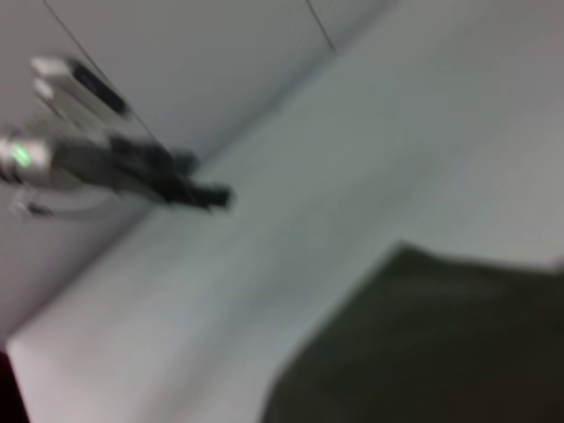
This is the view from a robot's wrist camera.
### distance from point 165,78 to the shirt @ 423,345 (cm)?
76.3 cm

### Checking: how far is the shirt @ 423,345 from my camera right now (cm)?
37.3 cm

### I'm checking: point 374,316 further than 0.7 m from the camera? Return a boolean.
false

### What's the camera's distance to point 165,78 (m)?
0.979 m

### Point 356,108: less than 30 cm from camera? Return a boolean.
false

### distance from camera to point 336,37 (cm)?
113.0 cm

